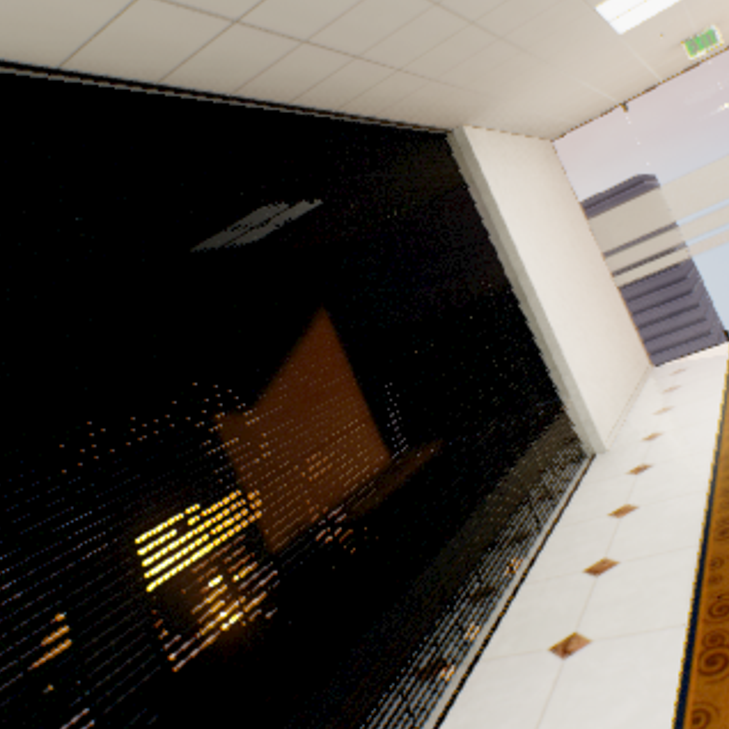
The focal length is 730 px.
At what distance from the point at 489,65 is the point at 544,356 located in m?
2.50

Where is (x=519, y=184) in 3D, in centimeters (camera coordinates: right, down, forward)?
(150, -174, 683)

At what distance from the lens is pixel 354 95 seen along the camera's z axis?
14.0 ft

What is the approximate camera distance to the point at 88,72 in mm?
2816

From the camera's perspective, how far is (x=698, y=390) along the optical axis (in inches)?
263

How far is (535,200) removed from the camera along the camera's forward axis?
709 cm

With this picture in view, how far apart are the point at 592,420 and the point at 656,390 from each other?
5.57ft

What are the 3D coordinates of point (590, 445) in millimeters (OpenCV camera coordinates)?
(1931, 666, 6173)

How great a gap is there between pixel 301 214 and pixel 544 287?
3109mm

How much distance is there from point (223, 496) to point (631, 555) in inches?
92.4

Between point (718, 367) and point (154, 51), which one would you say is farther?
point (718, 367)

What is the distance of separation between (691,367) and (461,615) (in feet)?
16.7

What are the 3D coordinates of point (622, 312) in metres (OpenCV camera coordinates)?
(3.05, -0.63, 8.44)

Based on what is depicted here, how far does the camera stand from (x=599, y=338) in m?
7.21

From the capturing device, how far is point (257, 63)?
10.9 ft

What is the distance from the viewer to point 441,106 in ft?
17.2

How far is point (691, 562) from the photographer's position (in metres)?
3.58

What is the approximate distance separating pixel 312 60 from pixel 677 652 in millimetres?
3095

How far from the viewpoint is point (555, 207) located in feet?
25.2
